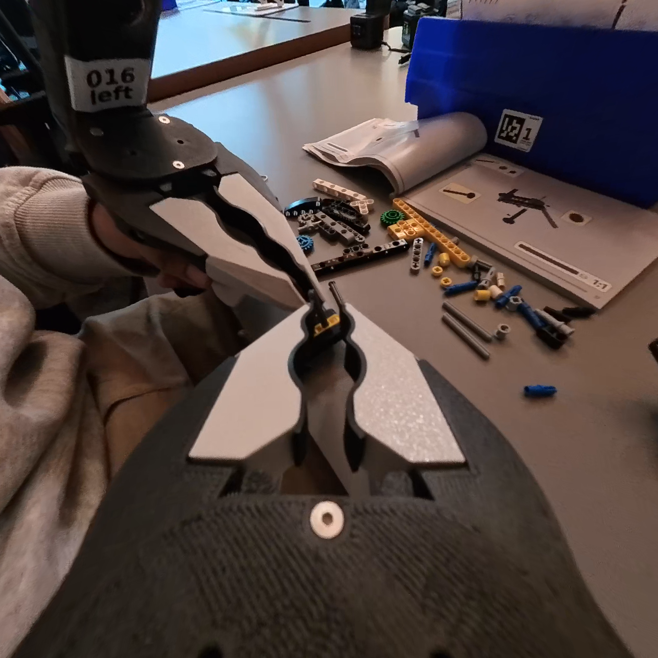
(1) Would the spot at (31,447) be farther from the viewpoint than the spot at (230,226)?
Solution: No
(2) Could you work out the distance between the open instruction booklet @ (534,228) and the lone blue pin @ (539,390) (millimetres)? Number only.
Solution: 151
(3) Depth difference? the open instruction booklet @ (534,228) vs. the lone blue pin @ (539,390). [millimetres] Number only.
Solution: 77
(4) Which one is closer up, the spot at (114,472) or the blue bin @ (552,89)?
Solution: spot at (114,472)
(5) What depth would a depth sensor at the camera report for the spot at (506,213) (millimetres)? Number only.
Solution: 244
